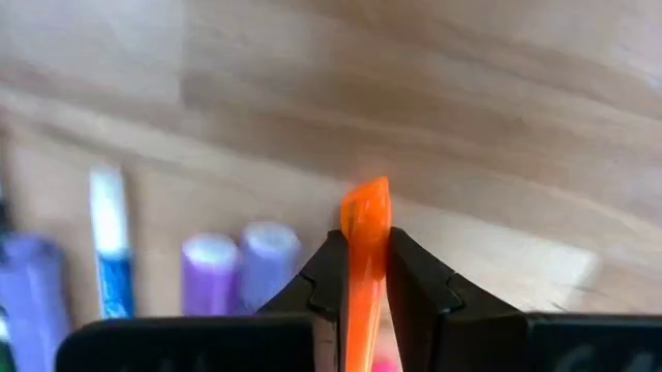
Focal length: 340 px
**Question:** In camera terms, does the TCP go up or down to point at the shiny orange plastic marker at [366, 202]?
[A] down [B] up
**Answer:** B

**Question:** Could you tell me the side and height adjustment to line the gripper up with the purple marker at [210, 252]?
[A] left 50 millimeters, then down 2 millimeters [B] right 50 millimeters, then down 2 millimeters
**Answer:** A

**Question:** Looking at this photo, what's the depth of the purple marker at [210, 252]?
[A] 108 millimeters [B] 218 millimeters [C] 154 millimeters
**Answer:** A

